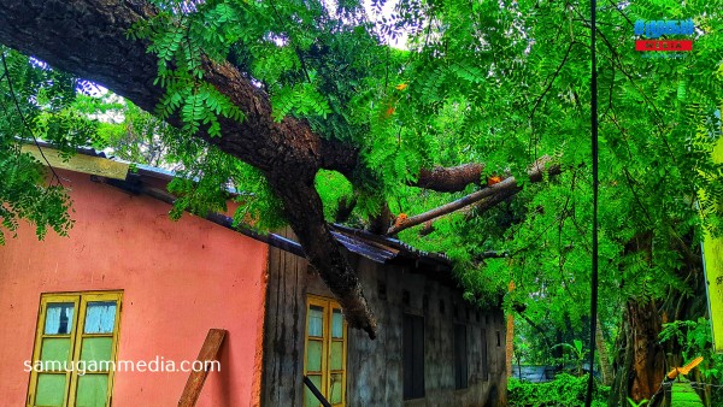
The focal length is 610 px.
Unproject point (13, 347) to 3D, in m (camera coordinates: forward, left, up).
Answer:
(6.85, 3.93, -1.63)

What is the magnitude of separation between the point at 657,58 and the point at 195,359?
5008 mm

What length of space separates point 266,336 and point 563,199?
3.07m

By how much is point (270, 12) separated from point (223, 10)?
1.43 feet

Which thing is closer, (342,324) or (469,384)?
(342,324)

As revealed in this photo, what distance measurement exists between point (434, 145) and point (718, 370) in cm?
362

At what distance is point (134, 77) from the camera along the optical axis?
116 inches

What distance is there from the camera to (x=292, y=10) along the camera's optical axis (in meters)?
3.12

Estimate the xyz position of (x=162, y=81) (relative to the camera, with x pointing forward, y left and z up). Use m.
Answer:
(2.90, 0.96, 0.59)

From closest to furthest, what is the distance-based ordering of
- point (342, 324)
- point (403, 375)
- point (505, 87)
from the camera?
point (505, 87) → point (342, 324) → point (403, 375)

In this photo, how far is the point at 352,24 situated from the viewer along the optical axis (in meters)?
4.52

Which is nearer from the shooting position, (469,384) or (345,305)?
(345,305)

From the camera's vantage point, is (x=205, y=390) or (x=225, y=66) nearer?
(x=225, y=66)

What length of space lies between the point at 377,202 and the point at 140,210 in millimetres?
3018

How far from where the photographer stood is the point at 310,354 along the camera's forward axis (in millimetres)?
6809

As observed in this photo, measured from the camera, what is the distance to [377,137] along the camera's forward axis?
328cm

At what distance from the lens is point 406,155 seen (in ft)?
11.7

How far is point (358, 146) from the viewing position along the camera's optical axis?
478cm

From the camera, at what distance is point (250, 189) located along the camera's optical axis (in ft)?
17.6

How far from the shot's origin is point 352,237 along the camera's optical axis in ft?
23.8

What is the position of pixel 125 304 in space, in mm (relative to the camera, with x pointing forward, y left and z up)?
(6566, 2552, -1090)

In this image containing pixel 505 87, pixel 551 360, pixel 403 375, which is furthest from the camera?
pixel 551 360

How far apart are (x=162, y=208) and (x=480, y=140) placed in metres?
4.49
